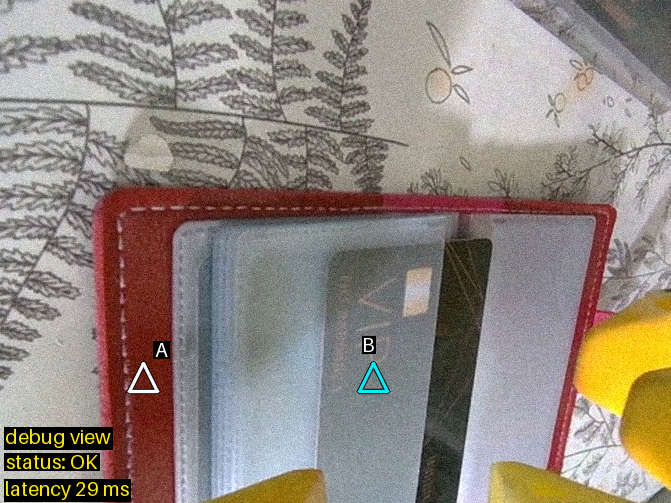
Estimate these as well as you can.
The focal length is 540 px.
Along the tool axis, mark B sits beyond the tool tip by 3.1 cm.
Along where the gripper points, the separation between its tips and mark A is 0.6 cm.
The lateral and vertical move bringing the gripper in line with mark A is 4.5 cm left and 2.0 cm up.
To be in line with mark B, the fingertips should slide 0.7 cm left.
